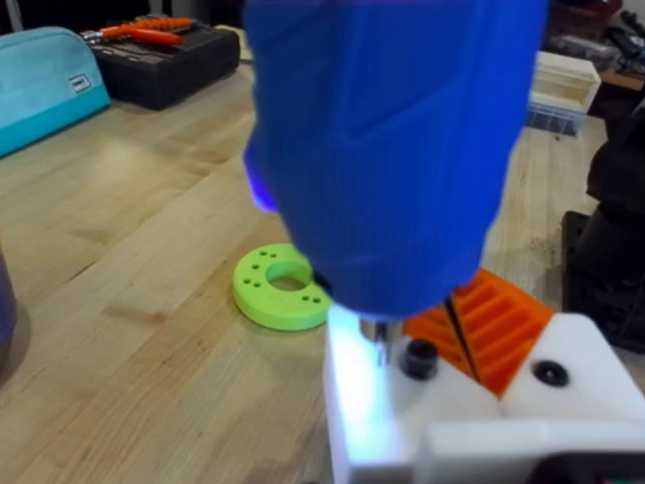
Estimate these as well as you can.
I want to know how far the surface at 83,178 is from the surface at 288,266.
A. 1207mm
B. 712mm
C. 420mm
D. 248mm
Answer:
D. 248mm
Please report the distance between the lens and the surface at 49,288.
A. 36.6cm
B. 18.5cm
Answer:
A. 36.6cm
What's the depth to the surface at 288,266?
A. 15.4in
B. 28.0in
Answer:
A. 15.4in
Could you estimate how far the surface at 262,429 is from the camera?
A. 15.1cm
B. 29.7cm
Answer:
B. 29.7cm
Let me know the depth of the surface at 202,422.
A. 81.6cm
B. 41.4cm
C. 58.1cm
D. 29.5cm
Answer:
D. 29.5cm
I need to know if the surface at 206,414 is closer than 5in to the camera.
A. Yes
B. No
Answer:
B. No
